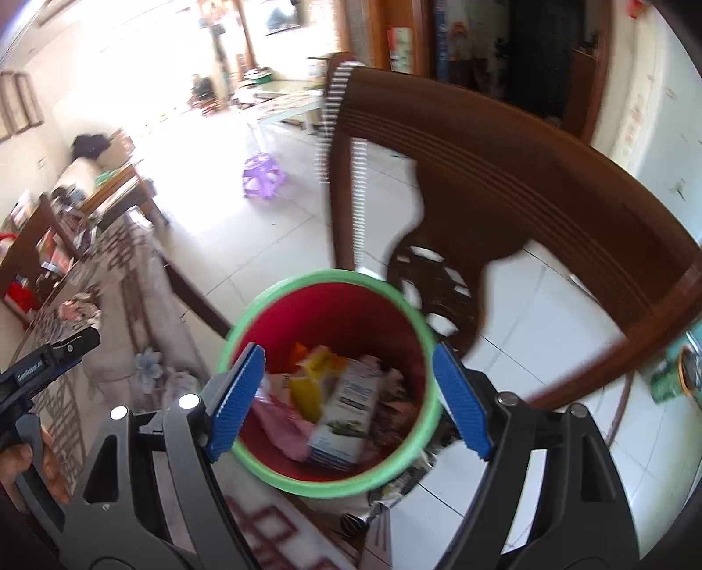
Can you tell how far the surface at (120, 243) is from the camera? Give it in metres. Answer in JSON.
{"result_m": 0.424}
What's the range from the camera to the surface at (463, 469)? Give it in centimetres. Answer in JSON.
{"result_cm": 68.2}
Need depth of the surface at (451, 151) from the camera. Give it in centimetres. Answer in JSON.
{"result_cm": 19.9}
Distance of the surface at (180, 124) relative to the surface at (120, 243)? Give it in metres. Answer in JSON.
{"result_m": 4.823}
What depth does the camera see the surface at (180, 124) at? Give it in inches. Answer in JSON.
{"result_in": 141.4}
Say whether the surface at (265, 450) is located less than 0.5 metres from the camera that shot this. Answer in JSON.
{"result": true}
